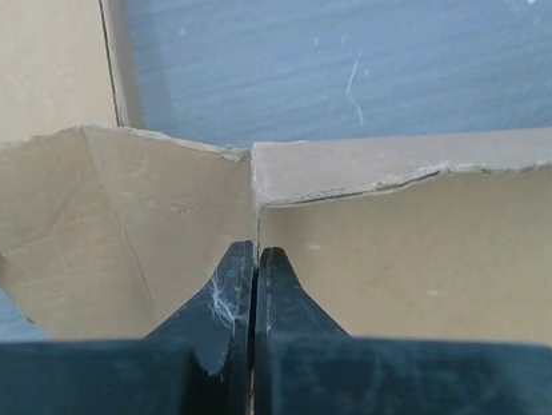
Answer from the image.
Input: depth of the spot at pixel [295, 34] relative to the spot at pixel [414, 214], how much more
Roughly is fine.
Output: The spot at pixel [295, 34] sits 23 cm further back.
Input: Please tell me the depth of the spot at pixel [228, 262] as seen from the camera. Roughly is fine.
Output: It's about 13 cm away.
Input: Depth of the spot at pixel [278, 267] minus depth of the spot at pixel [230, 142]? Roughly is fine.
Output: Close to -26 cm.
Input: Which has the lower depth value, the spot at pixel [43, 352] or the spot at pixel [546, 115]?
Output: Going with the spot at pixel [43, 352].
